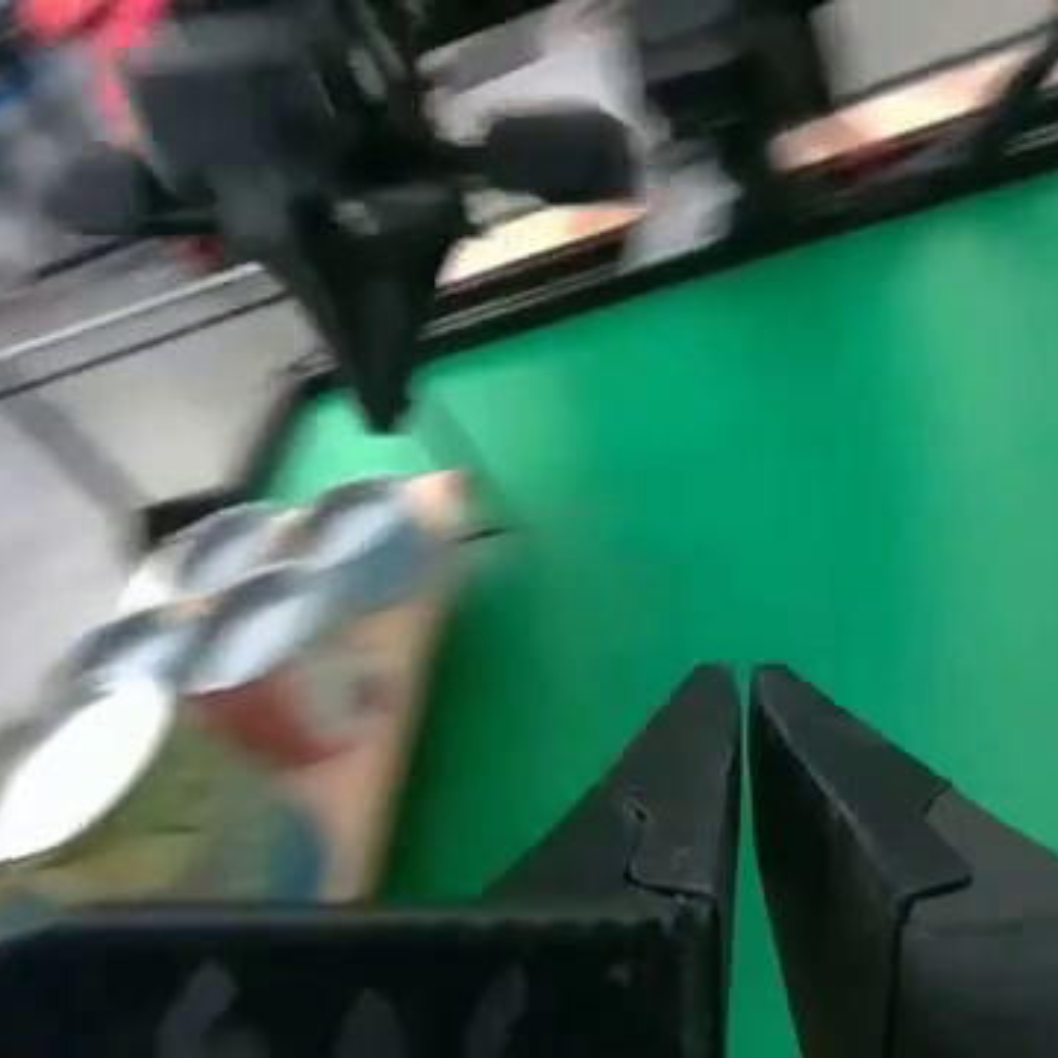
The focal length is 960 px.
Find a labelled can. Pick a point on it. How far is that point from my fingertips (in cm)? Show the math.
Where the fingertips would meet: pixel (743, 704), depth ≈ 11.0 cm
Labelled can: pixel (133, 812), depth ≈ 27.6 cm
Ahead = object depth − fingertip depth = 27.6 − 11.0 = 16.6 cm
Right of the fingertips ≈ -16.2 cm
Down from the fingertips ≈ 6.1 cm
Straight-line distance = √(ahead² + right² + down²) = √(16.6² + (-16.2)² + 6.1²) = 24.0 cm
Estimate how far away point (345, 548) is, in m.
0.436
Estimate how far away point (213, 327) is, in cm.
318.1
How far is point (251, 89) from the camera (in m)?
0.255
